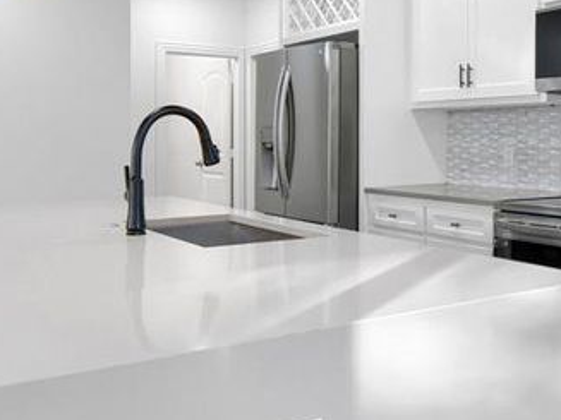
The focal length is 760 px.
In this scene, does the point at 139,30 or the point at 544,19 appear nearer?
the point at 544,19

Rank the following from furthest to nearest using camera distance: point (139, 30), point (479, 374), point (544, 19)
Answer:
point (139, 30)
point (544, 19)
point (479, 374)

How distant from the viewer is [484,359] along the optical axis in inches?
49.5

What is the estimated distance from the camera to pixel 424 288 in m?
1.32

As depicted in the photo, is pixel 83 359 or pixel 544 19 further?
pixel 544 19

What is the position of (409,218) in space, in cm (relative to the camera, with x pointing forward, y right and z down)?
(389, 67, 4)

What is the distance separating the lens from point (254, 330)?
1100 millimetres

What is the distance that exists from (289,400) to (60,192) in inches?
185

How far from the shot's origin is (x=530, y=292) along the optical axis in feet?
4.23

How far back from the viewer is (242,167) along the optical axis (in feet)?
23.7

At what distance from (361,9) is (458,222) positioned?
135cm

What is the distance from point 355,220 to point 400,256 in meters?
2.56

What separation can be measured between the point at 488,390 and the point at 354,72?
3103 millimetres

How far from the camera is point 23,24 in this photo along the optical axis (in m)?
5.27

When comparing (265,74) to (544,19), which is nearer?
(544,19)

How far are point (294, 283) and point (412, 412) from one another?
12.9 inches

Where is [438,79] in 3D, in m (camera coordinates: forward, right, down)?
(4.02, 0.86, -0.71)

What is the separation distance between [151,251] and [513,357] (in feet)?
3.05

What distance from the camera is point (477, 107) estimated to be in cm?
404

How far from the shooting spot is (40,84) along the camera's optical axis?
5.37 meters

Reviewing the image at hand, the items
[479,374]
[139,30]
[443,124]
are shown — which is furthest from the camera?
[139,30]

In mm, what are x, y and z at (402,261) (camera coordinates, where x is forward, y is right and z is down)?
(1597, 261, 106)

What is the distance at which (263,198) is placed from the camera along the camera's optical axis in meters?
4.99
